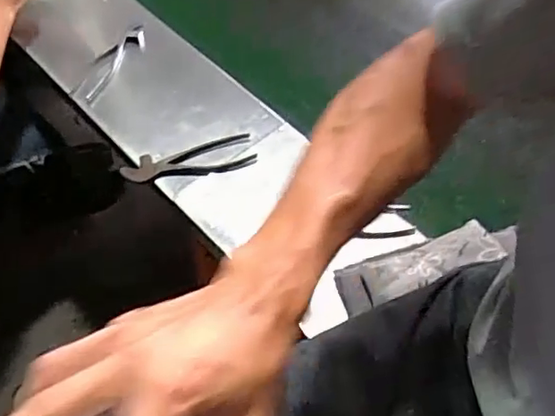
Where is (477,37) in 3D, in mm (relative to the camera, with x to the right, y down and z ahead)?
(124, -105, 372)

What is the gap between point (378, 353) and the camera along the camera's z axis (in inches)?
22.77

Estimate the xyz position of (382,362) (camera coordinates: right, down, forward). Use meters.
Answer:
(0.100, 0.148, 0.574)

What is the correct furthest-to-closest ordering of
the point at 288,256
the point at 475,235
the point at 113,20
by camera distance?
the point at 113,20 > the point at 475,235 > the point at 288,256

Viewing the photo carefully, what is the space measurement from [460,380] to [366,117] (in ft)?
0.917

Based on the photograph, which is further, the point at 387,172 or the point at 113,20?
the point at 113,20

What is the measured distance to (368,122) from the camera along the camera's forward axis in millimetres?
410

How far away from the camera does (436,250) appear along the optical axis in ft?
2.466

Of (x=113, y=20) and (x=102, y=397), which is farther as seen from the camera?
(x=113, y=20)

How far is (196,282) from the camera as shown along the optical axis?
1.495m

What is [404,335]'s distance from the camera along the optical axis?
58.0 centimetres

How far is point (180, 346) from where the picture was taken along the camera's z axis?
30.4 centimetres

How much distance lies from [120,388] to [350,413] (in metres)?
0.332

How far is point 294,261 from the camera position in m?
0.350

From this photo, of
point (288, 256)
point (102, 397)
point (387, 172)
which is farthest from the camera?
point (387, 172)

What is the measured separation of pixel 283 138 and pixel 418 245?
0.873 feet

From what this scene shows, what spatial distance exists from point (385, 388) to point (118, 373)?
341mm

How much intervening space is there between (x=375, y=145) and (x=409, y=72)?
0.184 ft

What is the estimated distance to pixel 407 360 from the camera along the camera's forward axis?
22.41 inches

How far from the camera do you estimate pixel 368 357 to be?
1.897ft

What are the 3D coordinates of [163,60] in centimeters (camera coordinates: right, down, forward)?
(-19.5, -25.4, 101.9)

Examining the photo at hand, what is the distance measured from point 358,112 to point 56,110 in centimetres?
92.5

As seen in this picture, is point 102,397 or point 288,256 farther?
point 288,256
